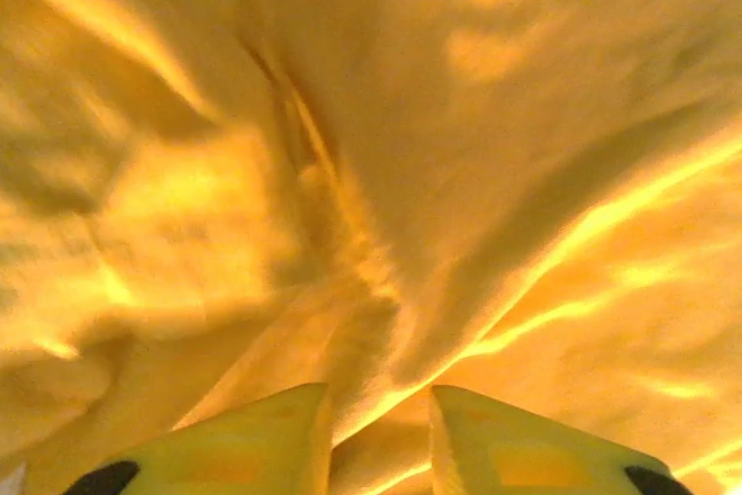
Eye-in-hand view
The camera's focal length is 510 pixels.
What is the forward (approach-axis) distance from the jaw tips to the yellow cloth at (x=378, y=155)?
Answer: 6 centimeters.
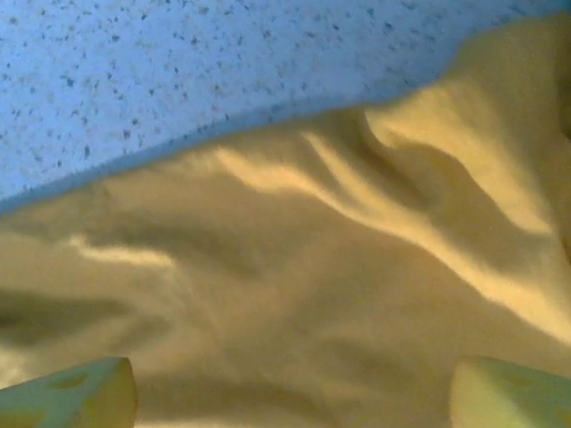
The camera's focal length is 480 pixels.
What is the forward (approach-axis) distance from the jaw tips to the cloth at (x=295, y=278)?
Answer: 9 centimeters.
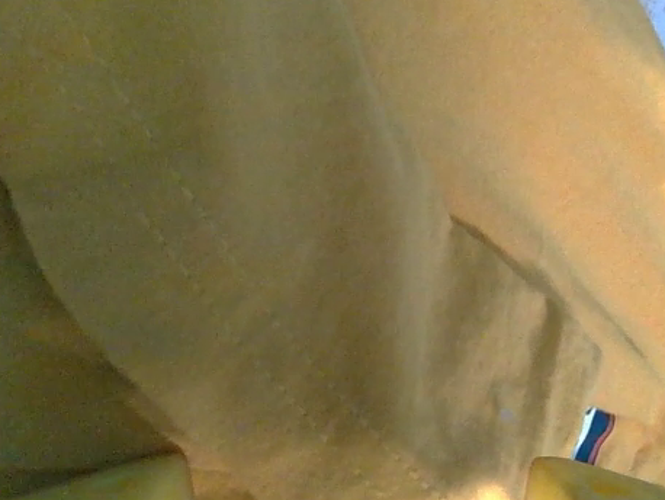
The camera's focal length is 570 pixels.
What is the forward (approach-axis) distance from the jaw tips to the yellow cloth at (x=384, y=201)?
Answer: 3 centimeters.
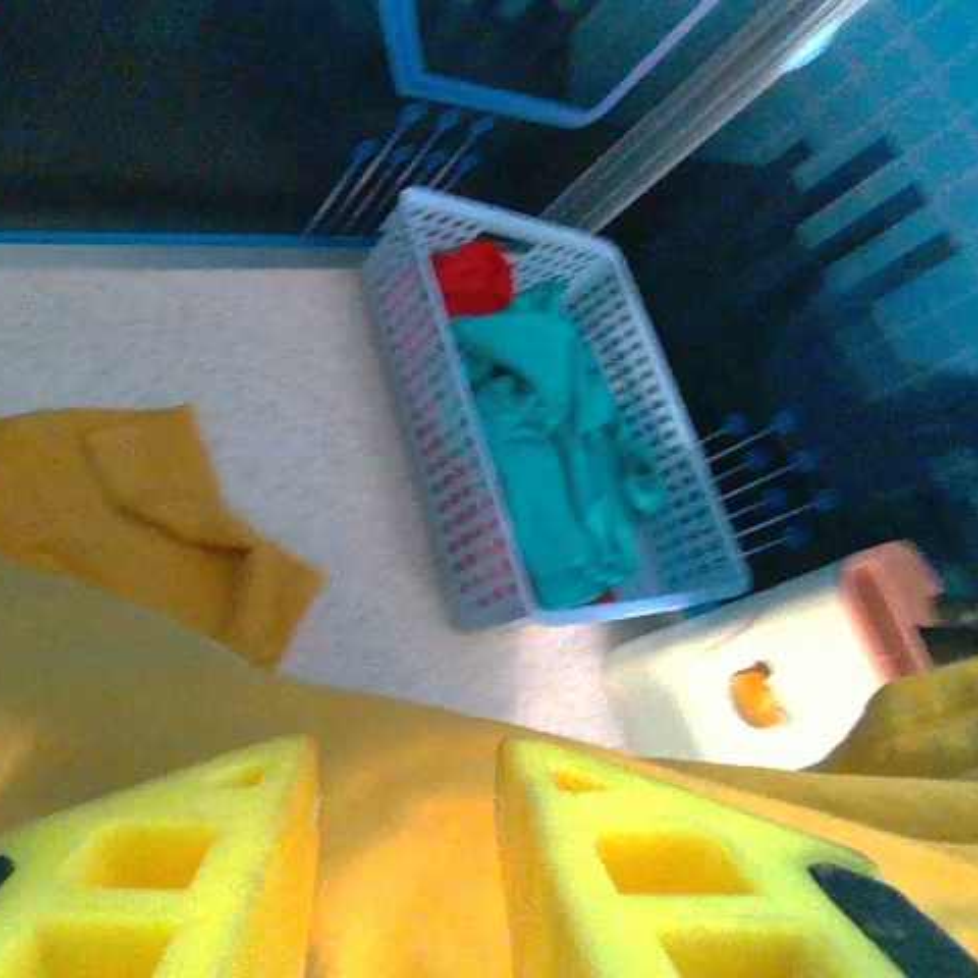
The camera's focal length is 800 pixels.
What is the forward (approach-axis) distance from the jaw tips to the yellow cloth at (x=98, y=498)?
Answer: 32 centimeters.
